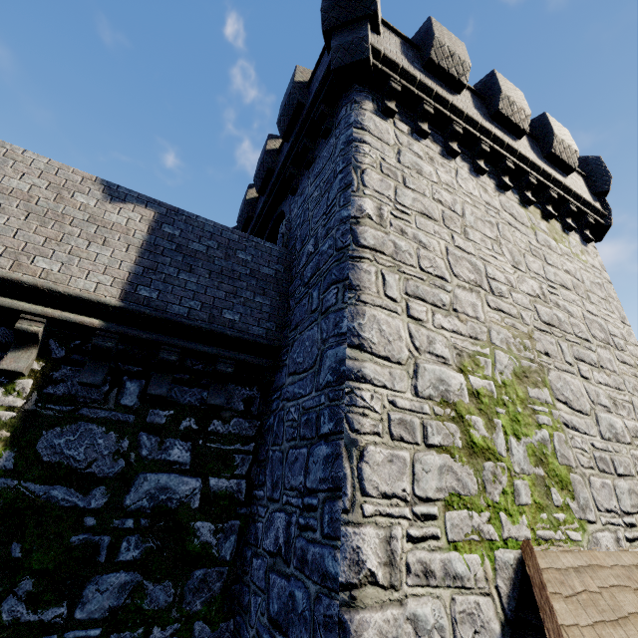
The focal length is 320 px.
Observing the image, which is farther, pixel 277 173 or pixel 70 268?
pixel 277 173

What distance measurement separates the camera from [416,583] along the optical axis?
11.1 ft

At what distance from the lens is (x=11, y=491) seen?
4.34 metres

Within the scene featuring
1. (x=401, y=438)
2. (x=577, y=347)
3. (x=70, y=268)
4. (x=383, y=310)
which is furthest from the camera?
(x=577, y=347)

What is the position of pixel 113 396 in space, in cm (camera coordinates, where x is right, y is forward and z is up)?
(-342, 530, -128)

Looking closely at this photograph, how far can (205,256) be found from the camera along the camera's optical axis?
6.57 m

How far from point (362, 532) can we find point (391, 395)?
1.59 meters

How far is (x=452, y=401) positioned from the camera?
184 inches

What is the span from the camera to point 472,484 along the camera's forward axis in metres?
4.24

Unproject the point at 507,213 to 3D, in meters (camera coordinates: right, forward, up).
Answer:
(4.94, 8.34, 2.75)

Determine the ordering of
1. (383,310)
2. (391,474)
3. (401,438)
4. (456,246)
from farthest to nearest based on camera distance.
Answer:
1. (456,246)
2. (383,310)
3. (401,438)
4. (391,474)

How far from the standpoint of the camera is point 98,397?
521 centimetres

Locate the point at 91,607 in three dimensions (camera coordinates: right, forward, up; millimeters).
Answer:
(-3046, 4266, -3859)

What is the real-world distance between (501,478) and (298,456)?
9.55 ft

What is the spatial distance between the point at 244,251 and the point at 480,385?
5322 mm

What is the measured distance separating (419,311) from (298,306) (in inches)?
91.4

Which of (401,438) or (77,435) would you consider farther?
(77,435)

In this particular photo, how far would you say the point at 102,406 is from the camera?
5184mm

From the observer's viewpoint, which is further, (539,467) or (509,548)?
(539,467)

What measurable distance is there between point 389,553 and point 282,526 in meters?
1.58

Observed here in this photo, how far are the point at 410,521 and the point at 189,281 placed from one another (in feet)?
17.5

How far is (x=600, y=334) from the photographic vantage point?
8.05m

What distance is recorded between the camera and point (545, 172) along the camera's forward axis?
962cm
